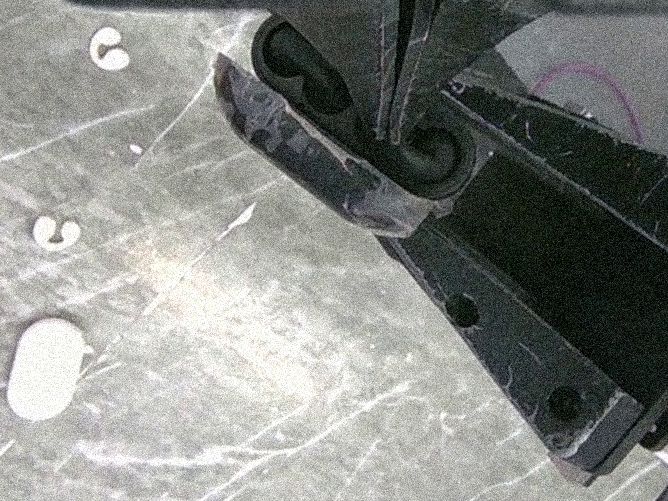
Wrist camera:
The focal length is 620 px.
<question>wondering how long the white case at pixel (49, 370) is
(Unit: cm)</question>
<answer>7 centimeters.</answer>
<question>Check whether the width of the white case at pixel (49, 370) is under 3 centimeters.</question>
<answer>Nope.</answer>
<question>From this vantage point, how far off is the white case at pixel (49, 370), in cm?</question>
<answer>39 centimeters.</answer>
